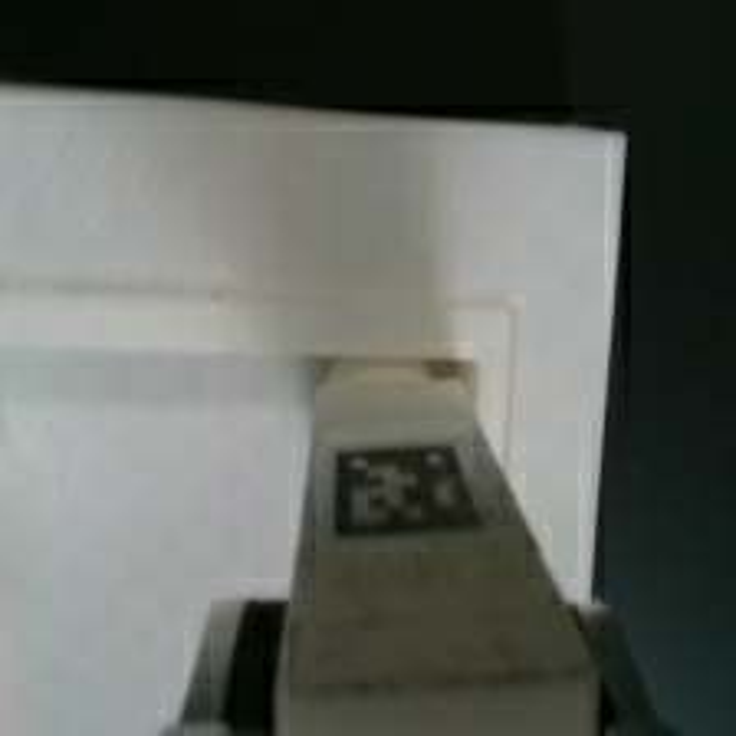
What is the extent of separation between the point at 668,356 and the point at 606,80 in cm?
4.6

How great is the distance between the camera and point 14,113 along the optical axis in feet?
0.322

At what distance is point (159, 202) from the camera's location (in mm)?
101

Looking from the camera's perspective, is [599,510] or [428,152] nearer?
[428,152]

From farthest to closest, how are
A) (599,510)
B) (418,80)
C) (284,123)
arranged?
(599,510) > (418,80) > (284,123)

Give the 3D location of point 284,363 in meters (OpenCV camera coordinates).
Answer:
(-0.023, 0.000, 0.134)

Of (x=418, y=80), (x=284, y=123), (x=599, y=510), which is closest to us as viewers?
(x=284, y=123)

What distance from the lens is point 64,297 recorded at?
104 millimetres

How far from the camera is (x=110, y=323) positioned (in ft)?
0.344

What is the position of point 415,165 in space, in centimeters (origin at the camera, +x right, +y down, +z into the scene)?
(0.8, -2.2, 10.2)

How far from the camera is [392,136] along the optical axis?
0.331 feet

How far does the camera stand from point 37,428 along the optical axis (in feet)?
0.441

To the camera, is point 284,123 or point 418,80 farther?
point 418,80

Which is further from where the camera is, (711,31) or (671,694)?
(671,694)

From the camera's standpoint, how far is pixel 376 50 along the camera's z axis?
4.92 inches

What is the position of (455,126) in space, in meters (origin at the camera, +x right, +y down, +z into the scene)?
(0.016, -0.026, 0.101)

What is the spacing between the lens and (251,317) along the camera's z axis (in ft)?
0.346

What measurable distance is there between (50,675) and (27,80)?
9.0 cm

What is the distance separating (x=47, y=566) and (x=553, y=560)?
0.429ft

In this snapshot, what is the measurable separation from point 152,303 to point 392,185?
1.96 inches

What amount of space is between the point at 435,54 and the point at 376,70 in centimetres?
1.4

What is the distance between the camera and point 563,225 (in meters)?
0.105

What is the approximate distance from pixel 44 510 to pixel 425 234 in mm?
110
